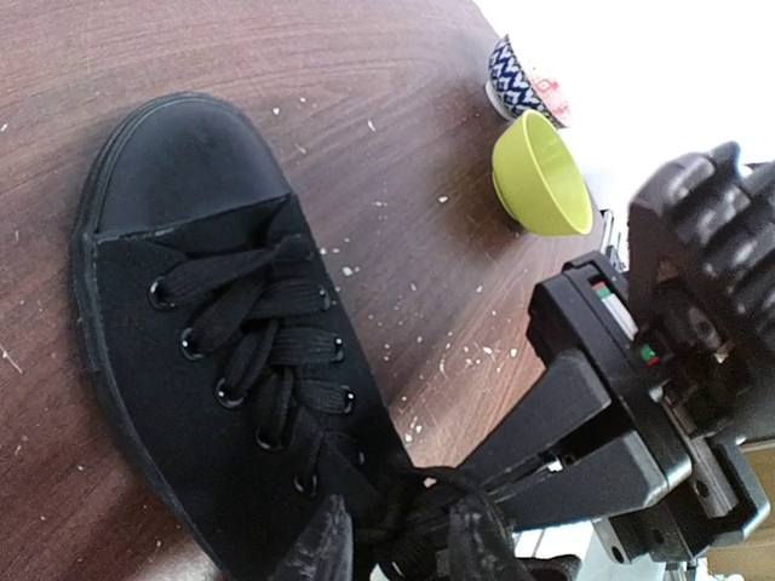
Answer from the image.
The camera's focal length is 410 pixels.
[request] Dragging both straight at the camera, does the patterned cup reach it after the black shoe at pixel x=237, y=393?
[reply] Yes
[request] Would the centre of the photo get closer to the patterned cup if the patterned cup were nudged slightly leftward?
[reply] Yes
[request] Would moving the gripper rightward in the image take it from the black shoe toward the patterned cup?
[reply] Yes
[request] With a gradient filter shading the upper part of the frame, which of the black shoe or the patterned cup receives heavier shading?
[reply] The patterned cup
[request] Viewing this photo on a small screen that starts at the top and scrolls down, which of the black shoe or the patterned cup comes into view first?
[reply] The patterned cup
